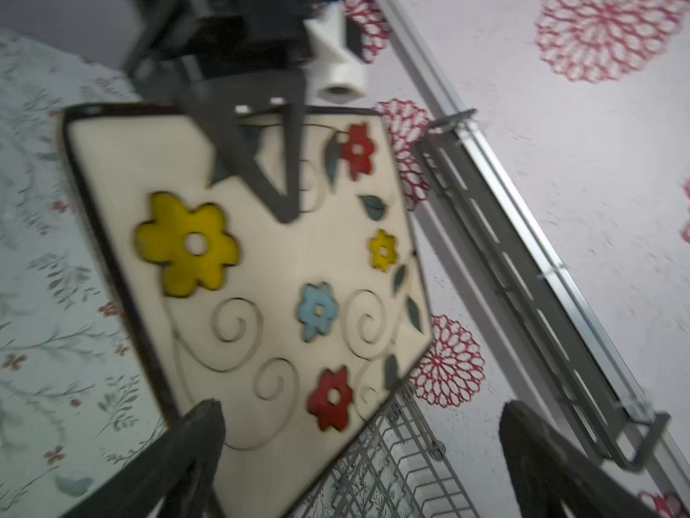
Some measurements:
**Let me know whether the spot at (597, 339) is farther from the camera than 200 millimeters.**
Yep.

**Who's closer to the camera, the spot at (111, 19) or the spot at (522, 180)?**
spot at (522, 180)

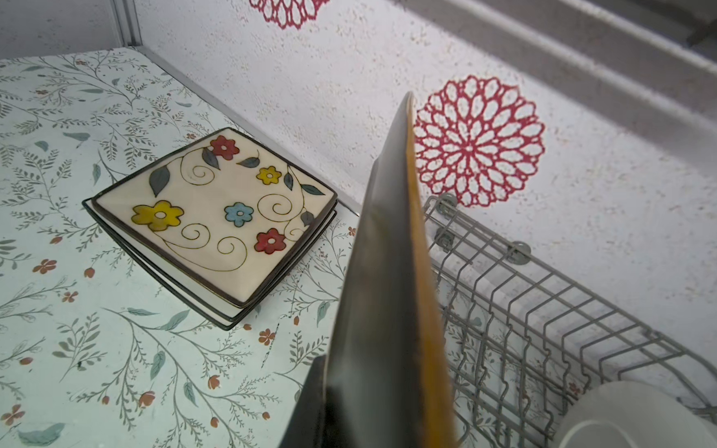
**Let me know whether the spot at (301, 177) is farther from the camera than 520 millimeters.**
Nope.

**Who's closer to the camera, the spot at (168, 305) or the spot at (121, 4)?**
spot at (168, 305)

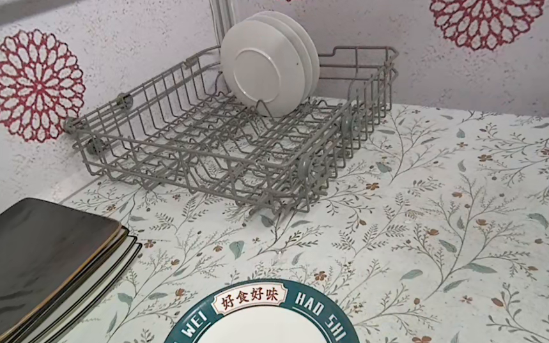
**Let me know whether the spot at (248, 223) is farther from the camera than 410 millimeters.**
Yep.

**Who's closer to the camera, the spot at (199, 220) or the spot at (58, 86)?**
spot at (199, 220)

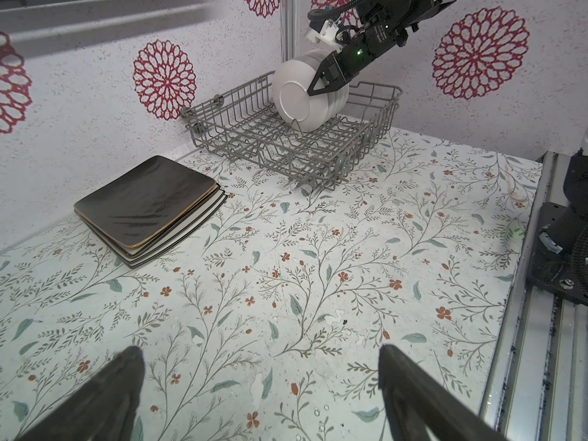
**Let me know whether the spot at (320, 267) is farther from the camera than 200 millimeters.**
Yep.

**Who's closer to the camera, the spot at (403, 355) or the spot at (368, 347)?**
spot at (403, 355)

